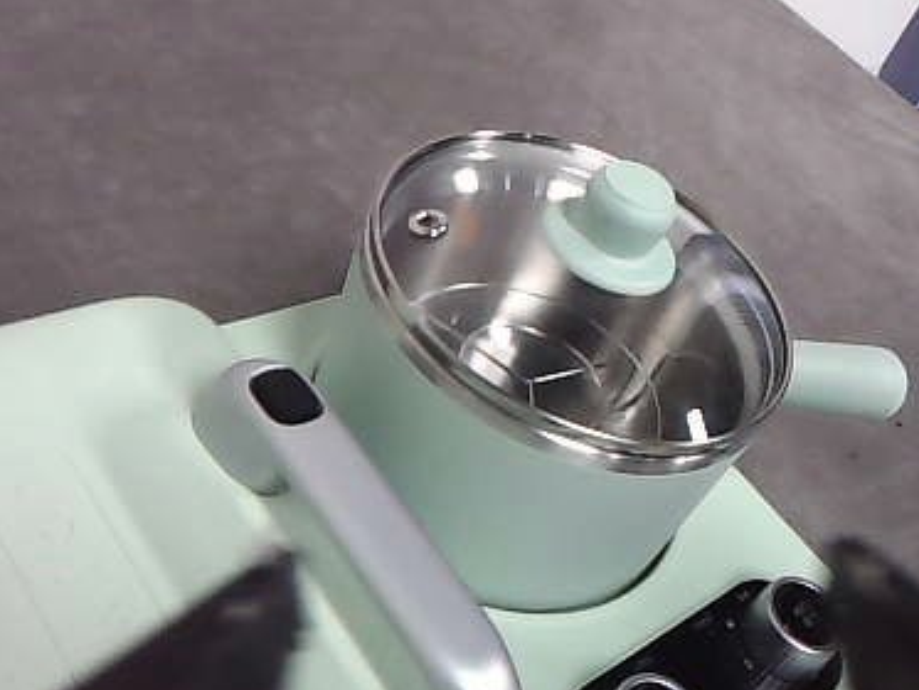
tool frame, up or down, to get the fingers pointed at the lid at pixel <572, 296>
Down.

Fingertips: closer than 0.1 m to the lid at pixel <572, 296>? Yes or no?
No.

